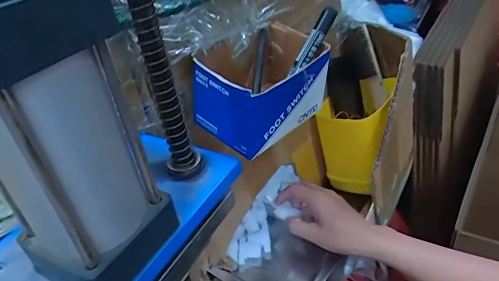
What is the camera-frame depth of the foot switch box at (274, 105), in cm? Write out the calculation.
Edges: (270, 24), (270, 147)
Real size across the view ≈ 12.3 cm
Size in pixels = 147 − 24 = 123 px
Focal length ≈ 380 px
Depth = focal length × real size / size in pixels = 380 × 12.3 / 123 = 38.0 cm
